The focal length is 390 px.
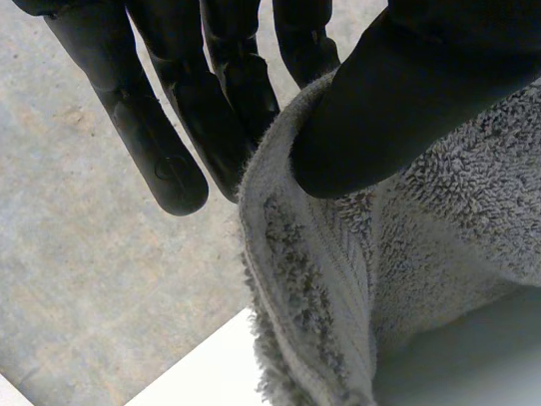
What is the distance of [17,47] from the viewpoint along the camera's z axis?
0.581m

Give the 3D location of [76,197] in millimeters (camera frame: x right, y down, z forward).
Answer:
(-299, -9, 613)

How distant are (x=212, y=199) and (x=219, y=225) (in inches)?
1.86

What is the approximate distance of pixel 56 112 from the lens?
0.599 metres

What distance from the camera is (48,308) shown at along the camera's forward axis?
61.5 cm

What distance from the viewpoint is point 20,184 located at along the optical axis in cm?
59.5

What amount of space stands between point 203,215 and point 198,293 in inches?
5.23

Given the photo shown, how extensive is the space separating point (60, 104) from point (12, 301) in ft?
1.011

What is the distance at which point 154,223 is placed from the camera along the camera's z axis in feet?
2.110

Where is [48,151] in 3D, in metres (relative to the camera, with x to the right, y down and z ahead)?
(-0.333, -0.078, 0.600)

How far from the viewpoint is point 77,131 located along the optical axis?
0.607 meters

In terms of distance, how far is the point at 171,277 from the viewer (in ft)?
2.148

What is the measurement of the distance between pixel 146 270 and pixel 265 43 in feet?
1.405

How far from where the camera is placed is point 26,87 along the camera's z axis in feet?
1.926

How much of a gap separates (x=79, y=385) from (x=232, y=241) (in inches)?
13.15

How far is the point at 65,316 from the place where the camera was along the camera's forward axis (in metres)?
0.622

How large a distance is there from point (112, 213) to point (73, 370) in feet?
0.849

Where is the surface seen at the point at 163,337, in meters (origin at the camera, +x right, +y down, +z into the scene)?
(-0.179, 0.226, 0.658)
